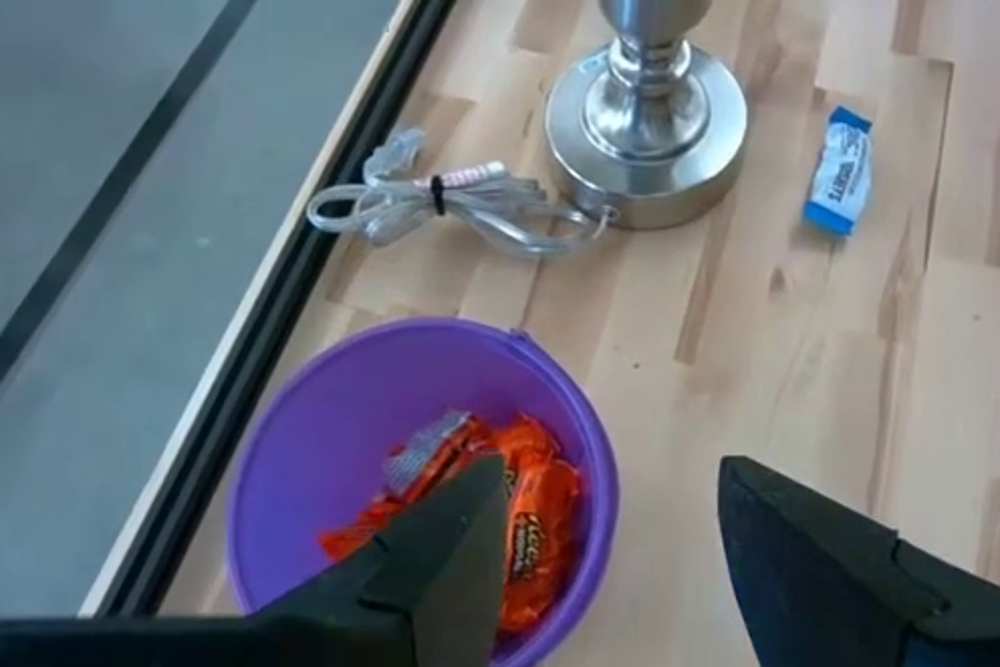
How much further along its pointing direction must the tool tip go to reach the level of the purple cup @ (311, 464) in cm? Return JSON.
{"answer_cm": 16.1}
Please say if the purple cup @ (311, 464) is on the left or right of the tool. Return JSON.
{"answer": "left"}
